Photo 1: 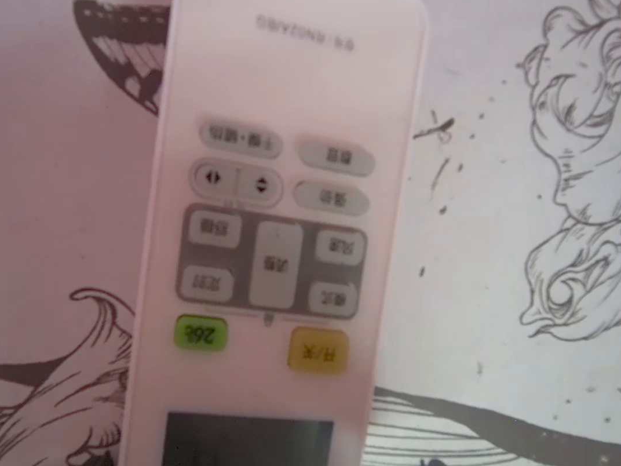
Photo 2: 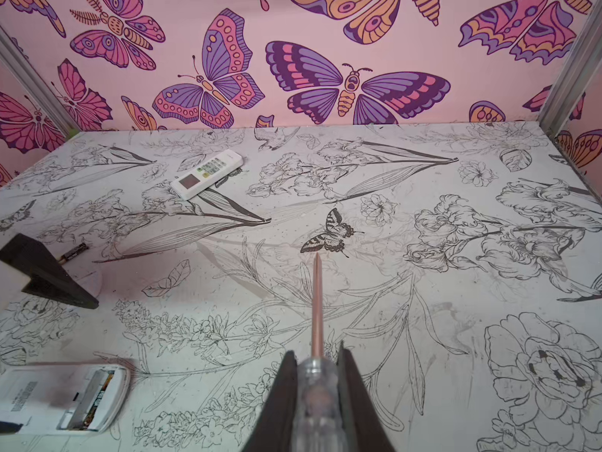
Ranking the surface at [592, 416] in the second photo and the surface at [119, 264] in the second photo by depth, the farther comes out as the surface at [119, 264] in the second photo.
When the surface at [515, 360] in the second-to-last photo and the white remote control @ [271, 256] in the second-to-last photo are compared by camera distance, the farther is the surface at [515, 360] in the second-to-last photo.
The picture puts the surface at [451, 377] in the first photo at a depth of 11.8 cm.
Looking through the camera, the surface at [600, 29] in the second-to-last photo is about 12.9 cm away.
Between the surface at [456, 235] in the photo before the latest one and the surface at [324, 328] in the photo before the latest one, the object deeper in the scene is the surface at [456, 235] in the photo before the latest one.
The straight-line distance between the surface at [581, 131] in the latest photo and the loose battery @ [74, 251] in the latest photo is 88.1 cm.
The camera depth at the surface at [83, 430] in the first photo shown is 8.7 cm.
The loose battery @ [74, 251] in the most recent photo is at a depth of 42.2 cm.
